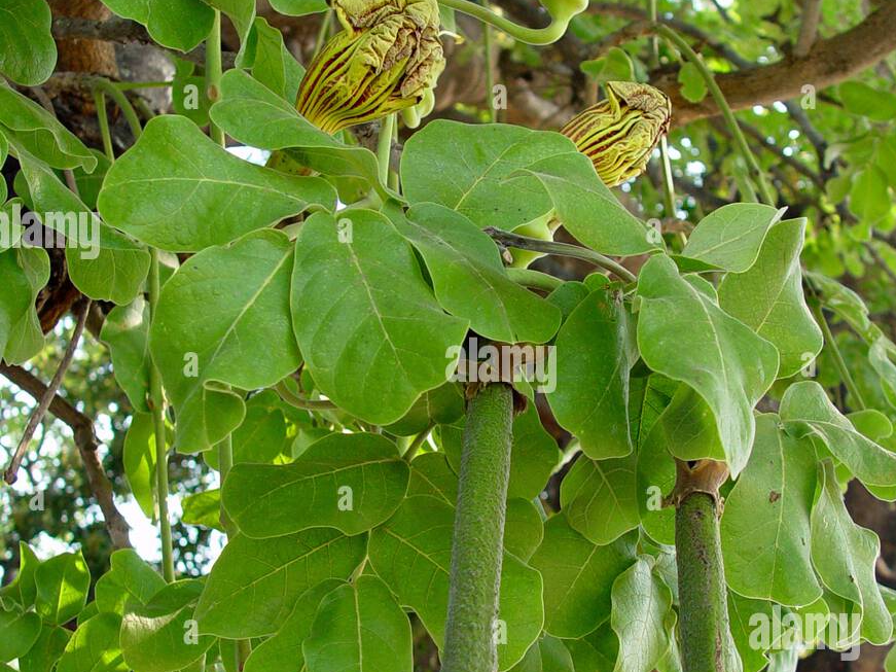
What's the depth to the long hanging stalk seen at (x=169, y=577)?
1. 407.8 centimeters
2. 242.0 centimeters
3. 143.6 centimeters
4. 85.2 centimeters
3.
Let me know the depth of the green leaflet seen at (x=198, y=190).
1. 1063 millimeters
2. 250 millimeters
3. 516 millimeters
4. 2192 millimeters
1.
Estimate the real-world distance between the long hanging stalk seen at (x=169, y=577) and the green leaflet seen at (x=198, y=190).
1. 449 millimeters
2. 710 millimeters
1.
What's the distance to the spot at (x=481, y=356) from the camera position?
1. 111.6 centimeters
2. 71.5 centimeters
1.
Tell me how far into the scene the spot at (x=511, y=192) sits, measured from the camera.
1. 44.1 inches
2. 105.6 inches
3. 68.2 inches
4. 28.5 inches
1.
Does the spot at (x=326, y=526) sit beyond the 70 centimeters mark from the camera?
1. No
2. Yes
2.
